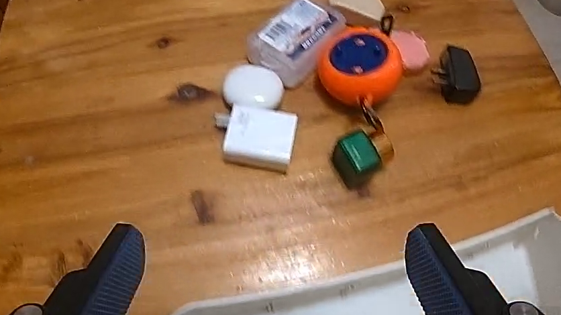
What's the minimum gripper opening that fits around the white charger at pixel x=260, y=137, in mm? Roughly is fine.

56

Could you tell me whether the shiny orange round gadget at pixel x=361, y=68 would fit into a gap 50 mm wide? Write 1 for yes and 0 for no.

0

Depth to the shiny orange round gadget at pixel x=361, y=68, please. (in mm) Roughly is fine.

350

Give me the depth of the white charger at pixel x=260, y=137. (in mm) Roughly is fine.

337

